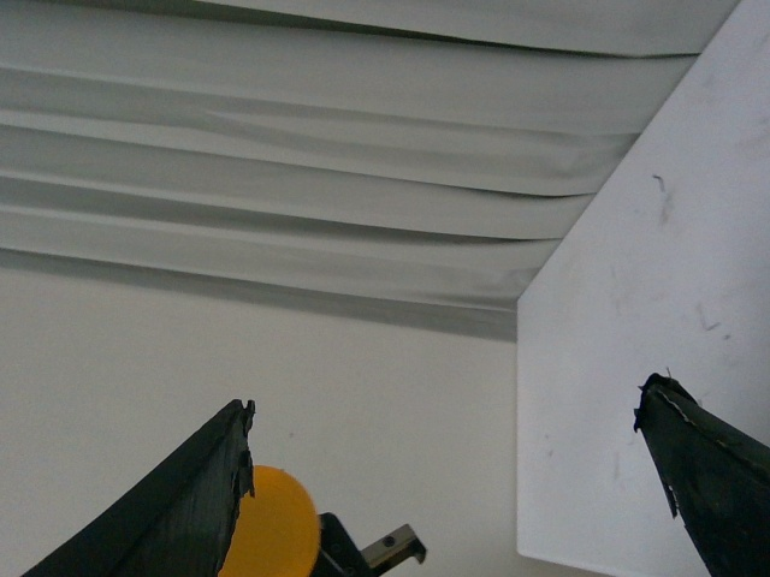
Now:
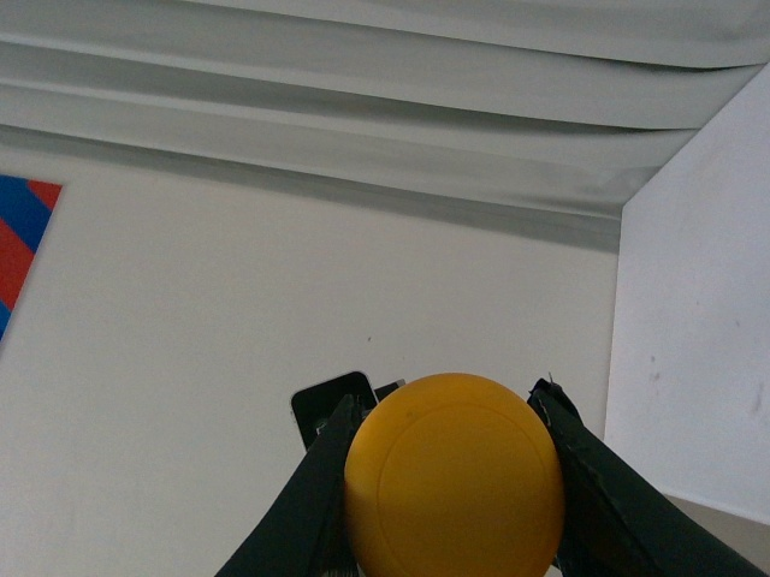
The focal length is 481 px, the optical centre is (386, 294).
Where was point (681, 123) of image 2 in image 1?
[546, 235]
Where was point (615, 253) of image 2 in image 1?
[514, 342]
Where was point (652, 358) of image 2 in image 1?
[547, 437]
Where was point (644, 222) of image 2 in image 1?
[533, 315]
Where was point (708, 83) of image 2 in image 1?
[558, 206]
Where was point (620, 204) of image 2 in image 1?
[514, 299]
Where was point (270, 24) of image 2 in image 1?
[193, 159]
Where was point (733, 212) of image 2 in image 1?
[589, 308]
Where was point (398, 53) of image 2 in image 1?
[306, 182]
